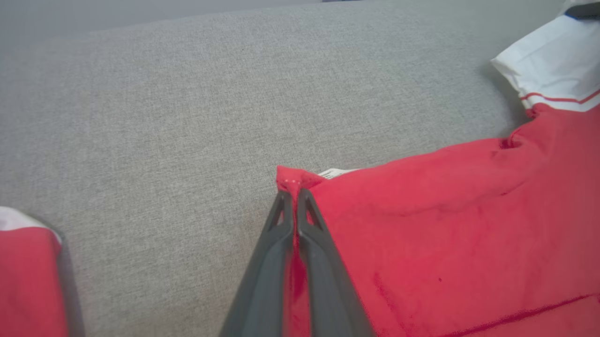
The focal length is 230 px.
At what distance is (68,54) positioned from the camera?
0.19 m

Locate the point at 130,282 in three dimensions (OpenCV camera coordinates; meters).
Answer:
(-0.091, 0.056, 0.120)

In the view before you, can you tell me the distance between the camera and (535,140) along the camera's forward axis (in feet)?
0.56

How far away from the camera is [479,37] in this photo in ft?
0.85

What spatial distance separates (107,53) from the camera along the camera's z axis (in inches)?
7.47

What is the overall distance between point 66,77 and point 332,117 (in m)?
0.21

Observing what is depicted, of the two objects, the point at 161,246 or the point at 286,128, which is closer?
the point at 161,246

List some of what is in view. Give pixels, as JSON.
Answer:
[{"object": "white label", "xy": [335, 172]}]

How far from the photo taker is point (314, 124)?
17.3 cm

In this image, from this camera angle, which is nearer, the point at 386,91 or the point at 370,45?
the point at 386,91

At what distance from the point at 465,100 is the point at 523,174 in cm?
8.3

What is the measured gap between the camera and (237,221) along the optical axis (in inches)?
5.46

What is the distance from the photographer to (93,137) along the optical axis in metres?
0.15

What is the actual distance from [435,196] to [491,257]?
5.3cm

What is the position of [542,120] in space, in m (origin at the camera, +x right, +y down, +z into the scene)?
(0.194, -0.047, 0.174)

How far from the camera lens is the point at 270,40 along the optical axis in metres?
0.21

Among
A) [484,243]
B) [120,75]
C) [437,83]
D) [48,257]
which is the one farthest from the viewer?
[437,83]

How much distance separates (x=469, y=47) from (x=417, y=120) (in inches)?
5.78
